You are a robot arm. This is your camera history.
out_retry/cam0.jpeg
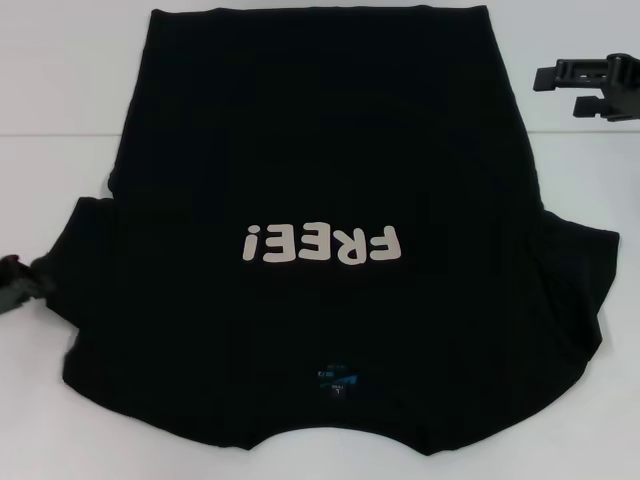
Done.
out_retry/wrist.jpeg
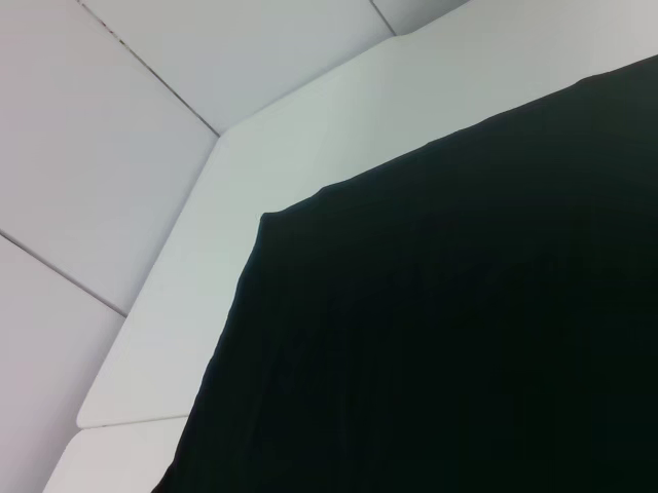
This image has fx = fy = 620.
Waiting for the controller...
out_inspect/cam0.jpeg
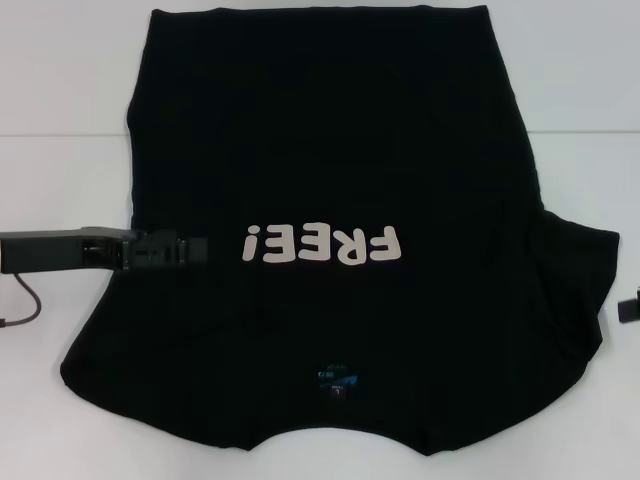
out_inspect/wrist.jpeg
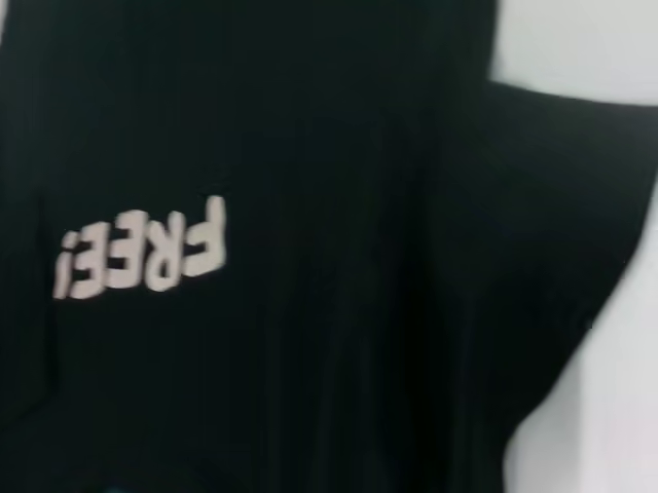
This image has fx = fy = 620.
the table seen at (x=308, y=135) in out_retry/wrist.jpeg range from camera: 91.0 centimetres.
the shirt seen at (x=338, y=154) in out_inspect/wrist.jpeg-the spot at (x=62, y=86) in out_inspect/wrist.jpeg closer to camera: The shirt seen at (x=338, y=154) in out_inspect/wrist.jpeg.
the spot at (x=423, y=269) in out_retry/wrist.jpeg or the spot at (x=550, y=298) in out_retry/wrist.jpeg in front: The spot at (x=550, y=298) in out_retry/wrist.jpeg.
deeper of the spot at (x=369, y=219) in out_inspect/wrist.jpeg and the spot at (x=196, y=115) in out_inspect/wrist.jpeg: The spot at (x=196, y=115) in out_inspect/wrist.jpeg.
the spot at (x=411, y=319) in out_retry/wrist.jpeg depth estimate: 52.6 centimetres.
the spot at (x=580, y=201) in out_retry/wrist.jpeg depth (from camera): 46.4 centimetres.
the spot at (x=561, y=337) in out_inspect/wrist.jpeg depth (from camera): 24.8 centimetres.
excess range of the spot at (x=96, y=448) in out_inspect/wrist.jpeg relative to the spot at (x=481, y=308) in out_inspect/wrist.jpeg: 13.2 centimetres.
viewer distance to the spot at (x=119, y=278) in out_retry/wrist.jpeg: 94.4 centimetres.
